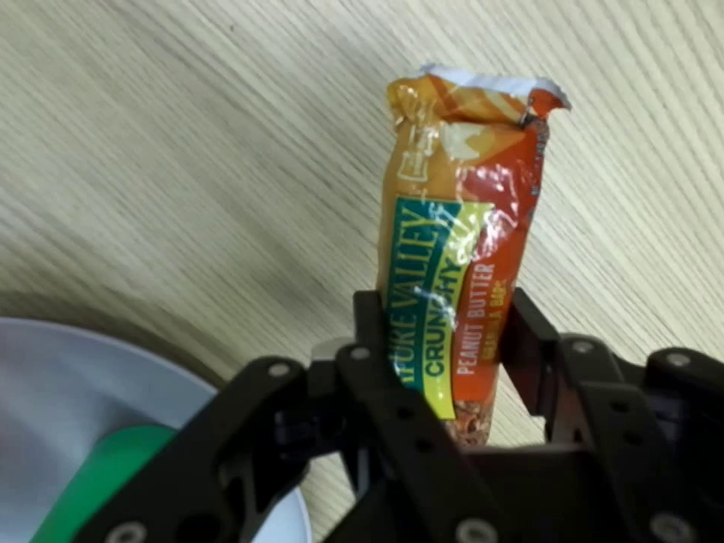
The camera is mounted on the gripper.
**Question:** How much extra distance from the camera does the spot at pixel column 44, row 137 have compared with the orange-and-red wrapped granola bar seen at column 460, row 219? Roughly is fine.
**Answer:** Approx. 7 cm.

**Question:** What's farther from the viewpoint: the spot at pixel column 468, row 219 or the spot at pixel column 200, row 38?
**Answer:** The spot at pixel column 200, row 38.

**Question:** What is the true 3D distance from the spot at pixel column 68, row 158 to the orange-and-red wrapped granola bar seen at column 460, row 219? Roughly is fine.
**Answer:** Approx. 16 cm.

